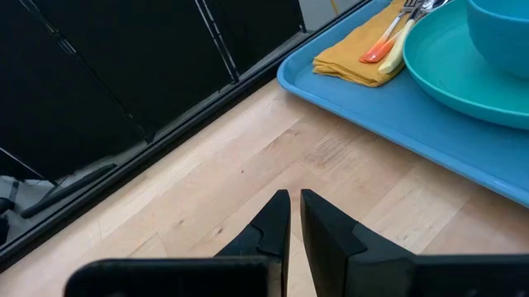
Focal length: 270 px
Should the robot shift its gripper right or left to close the space between the gripper and the yellow-orange napkin at (336, 63)?
[A] left [B] right
B
Is the claw hovering to the left of the yellow handle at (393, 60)?
[A] No [B] Yes
B
Moving the smooth turquoise bowl at (485, 93) horizontally to reach the yellow handle: right or left?
[A] left [B] right
A
In the camera frame, which vertical direction should the end effector take to move away from the yellow-orange napkin at (336, 63): up or down?
[A] down [B] up
A
